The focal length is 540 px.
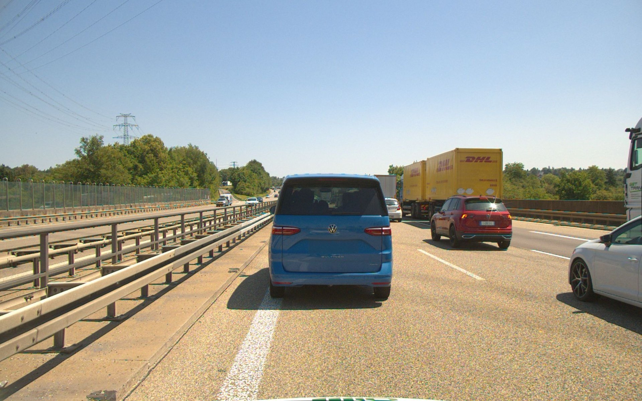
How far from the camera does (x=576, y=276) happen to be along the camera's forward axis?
8688 mm

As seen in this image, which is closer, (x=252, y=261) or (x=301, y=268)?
(x=301, y=268)

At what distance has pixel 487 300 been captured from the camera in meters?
8.30

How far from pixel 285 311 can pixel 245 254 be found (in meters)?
6.64

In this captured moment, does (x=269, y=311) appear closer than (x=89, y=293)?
No

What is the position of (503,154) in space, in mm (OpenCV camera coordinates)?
(9355, -2139, 28582)

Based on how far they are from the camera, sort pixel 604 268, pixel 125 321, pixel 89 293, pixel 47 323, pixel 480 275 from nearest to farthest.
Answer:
1. pixel 47 323
2. pixel 89 293
3. pixel 125 321
4. pixel 604 268
5. pixel 480 275

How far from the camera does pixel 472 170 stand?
28.6 meters

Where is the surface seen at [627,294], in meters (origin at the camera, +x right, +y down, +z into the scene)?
(4.07, 1.26, 7.31)

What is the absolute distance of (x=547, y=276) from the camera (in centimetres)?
1086

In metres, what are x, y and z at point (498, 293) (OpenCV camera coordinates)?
(2.85, 1.52, 8.95)

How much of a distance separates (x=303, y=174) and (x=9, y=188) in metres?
43.1

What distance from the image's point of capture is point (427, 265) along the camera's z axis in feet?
40.4

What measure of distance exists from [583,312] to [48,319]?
6558mm

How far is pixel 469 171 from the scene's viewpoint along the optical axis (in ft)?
93.8

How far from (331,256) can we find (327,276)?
0.89ft

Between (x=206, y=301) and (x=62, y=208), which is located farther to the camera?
(x=62, y=208)

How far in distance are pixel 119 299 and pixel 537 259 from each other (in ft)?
36.9

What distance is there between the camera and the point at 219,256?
13234mm

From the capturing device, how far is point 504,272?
1157cm

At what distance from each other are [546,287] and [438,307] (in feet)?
9.67

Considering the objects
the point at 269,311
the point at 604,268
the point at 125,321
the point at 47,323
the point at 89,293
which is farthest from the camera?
the point at 604,268

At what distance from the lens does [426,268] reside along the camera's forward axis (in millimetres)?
11839
